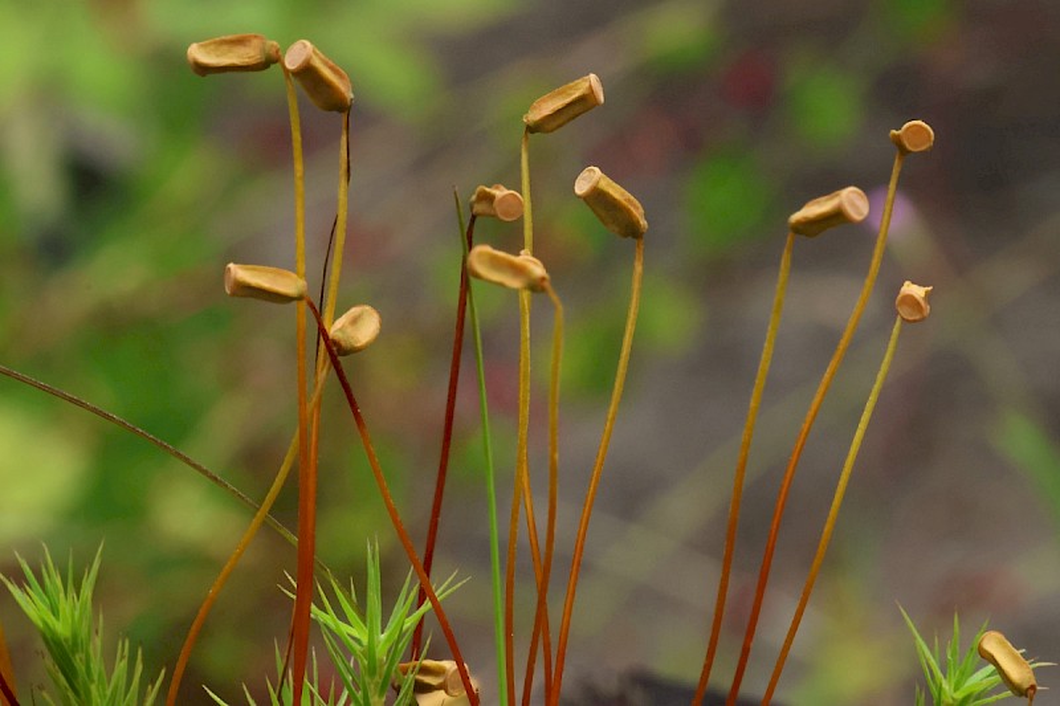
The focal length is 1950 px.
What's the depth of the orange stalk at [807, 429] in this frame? 10.4 centimetres
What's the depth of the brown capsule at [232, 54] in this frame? 10.2 centimetres
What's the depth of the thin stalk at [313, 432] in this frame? 10.3 centimetres
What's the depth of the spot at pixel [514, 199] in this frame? 10.3 centimetres
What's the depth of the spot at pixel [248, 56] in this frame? 10.2 centimetres
